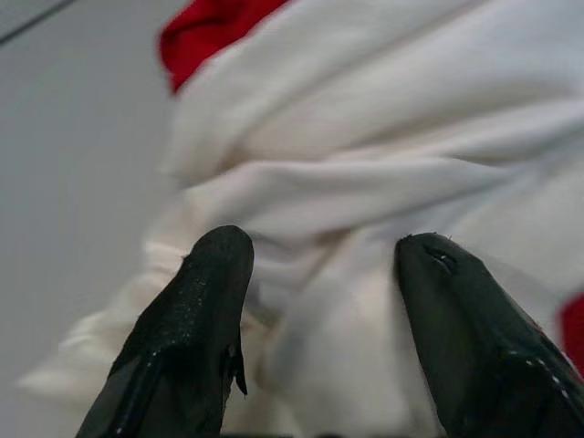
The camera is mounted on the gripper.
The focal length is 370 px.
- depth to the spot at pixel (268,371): 0.107 m
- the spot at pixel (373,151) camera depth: 0.103 m
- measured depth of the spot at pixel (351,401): 0.096 m
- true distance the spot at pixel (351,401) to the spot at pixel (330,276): 0.033 m
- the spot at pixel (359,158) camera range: 0.103 m
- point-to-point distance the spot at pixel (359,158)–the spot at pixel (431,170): 0.019 m
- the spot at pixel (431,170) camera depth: 0.094 m
